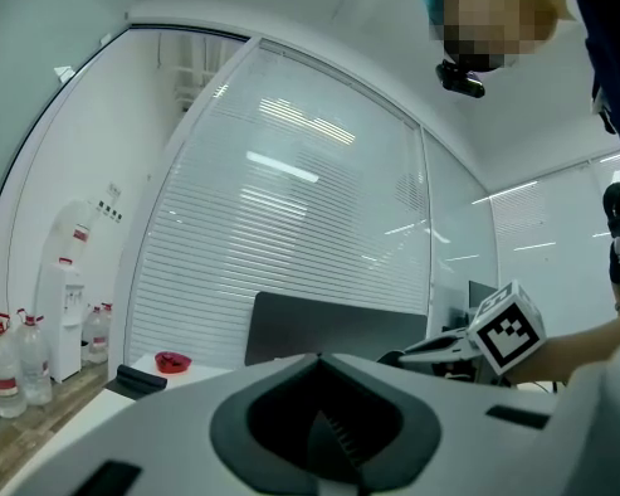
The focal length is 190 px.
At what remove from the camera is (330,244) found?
72.0 centimetres

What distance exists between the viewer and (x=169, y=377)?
0.345 metres

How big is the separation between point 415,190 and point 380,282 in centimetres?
62.7

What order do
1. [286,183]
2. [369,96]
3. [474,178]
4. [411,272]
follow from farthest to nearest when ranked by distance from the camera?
[474,178]
[369,96]
[411,272]
[286,183]

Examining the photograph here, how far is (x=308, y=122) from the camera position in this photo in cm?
81.2

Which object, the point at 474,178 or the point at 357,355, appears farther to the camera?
the point at 474,178

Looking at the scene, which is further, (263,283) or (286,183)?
(286,183)

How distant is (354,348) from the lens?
63.4cm

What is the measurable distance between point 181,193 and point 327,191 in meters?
0.537

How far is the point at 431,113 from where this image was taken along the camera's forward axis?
1416mm

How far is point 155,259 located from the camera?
48.9 cm

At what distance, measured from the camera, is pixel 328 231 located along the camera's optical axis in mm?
730

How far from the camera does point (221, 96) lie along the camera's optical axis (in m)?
0.676

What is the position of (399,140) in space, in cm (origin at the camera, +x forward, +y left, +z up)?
(106.8, -55.9, 69.5)

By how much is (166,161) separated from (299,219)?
514mm

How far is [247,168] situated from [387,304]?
0.794 m

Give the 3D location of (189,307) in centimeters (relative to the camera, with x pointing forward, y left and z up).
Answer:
(50.1, 36.5, -17.4)

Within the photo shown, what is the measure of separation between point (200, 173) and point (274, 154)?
0.287 m

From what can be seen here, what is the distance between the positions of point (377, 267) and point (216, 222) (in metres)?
0.651

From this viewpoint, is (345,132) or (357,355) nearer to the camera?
(357,355)

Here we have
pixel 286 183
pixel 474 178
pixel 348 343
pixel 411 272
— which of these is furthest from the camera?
pixel 474 178

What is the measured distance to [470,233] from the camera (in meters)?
1.244

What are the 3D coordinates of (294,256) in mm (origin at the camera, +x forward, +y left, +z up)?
(659, 53, -28)
